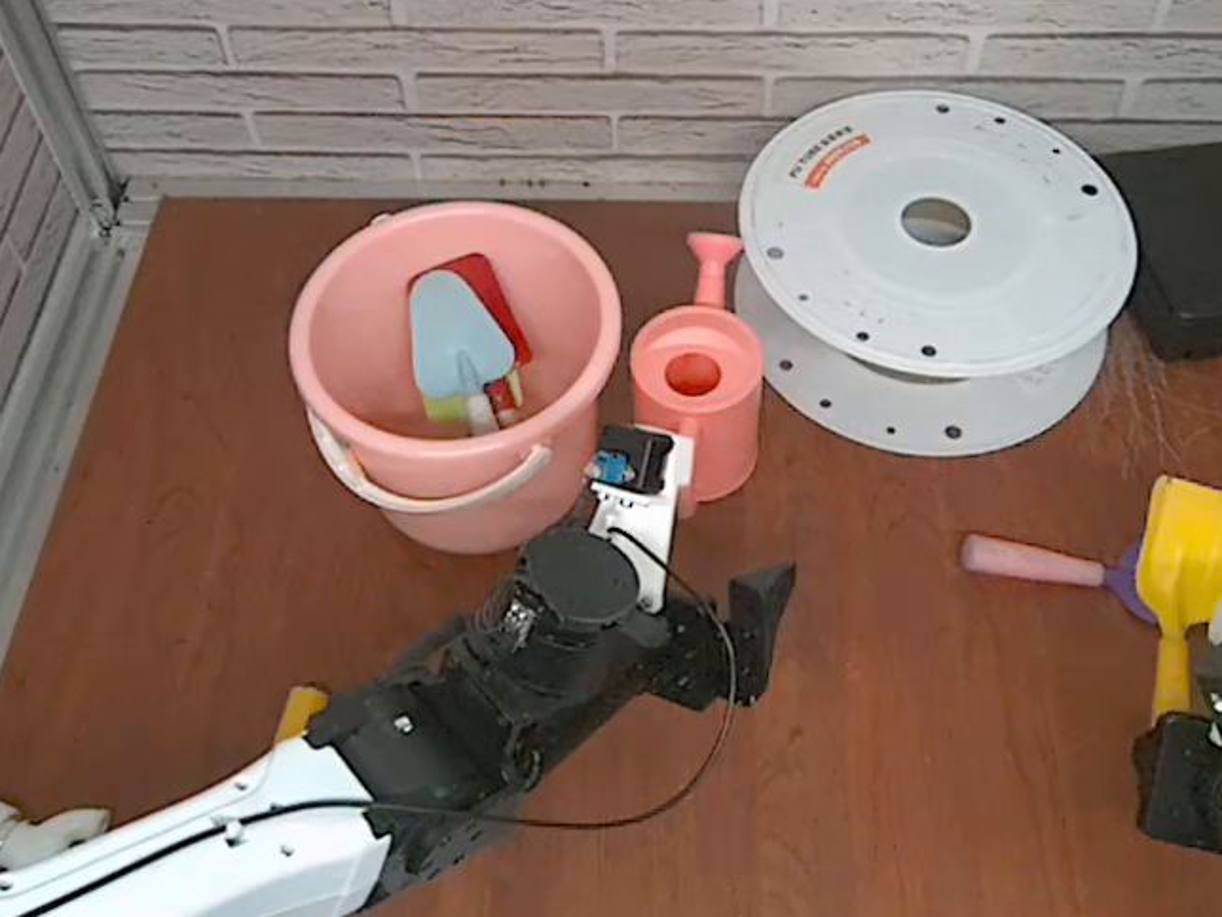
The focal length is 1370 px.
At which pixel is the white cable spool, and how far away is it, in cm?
(921, 276), 104.2 cm
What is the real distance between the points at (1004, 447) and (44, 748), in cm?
71.1
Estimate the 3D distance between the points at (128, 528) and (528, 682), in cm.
53.8
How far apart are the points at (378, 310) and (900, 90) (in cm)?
48.7
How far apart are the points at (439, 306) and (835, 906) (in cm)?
48.4
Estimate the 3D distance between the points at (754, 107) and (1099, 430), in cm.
39.7
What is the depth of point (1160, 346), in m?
1.106
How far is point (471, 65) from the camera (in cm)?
116.8
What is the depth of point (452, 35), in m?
1.129
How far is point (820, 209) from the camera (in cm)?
108.5
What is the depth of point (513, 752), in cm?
61.1
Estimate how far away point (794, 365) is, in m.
1.119
